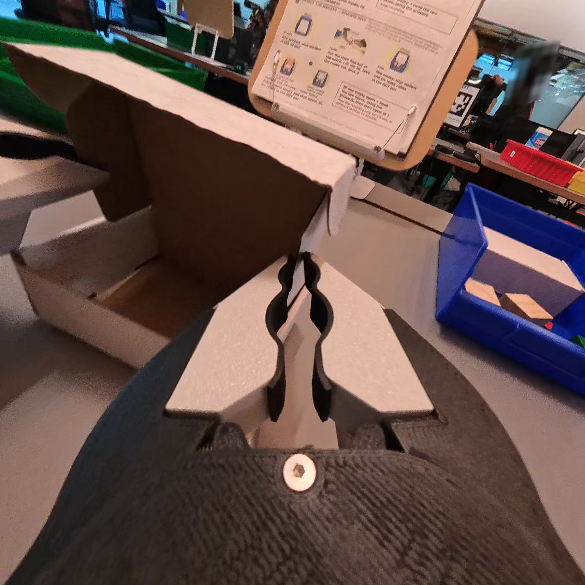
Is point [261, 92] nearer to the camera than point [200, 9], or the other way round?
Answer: point [261, 92]
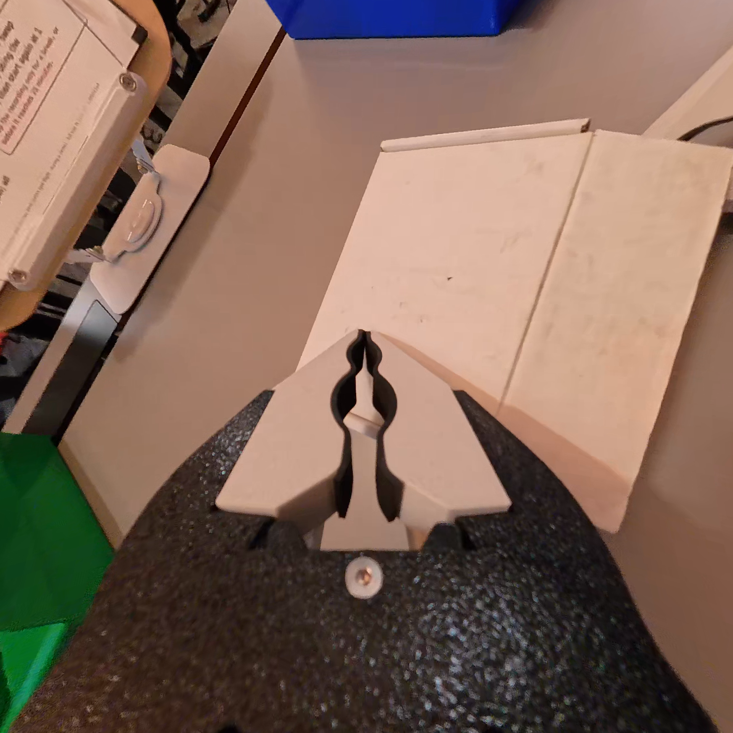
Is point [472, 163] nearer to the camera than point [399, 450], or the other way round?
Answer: point [399, 450]
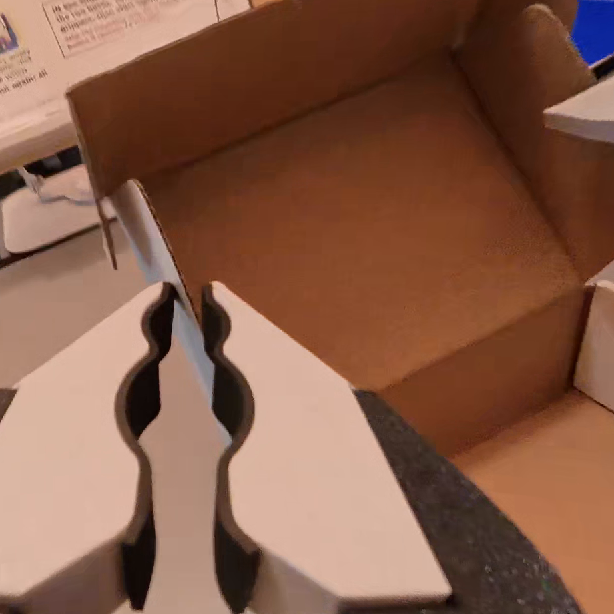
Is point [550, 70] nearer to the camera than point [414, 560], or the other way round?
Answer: point [414, 560]
